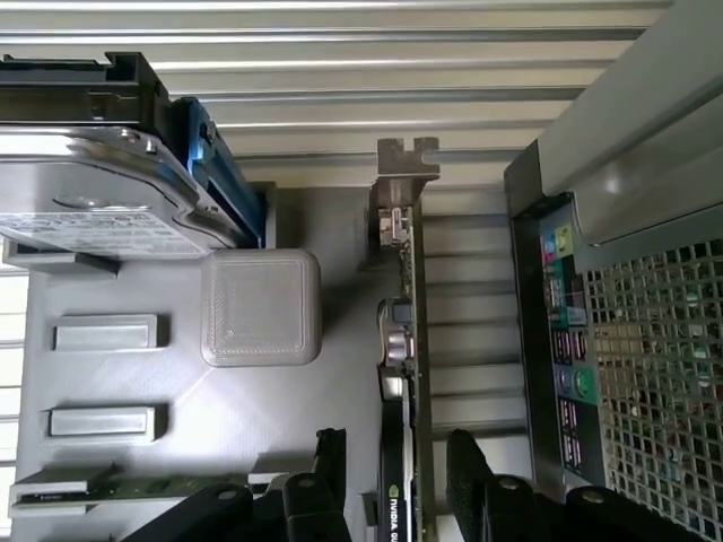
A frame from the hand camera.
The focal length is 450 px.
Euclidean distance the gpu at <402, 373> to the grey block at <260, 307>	0.08 m
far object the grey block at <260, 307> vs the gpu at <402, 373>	the gpu
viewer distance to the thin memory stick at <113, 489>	0.22 m
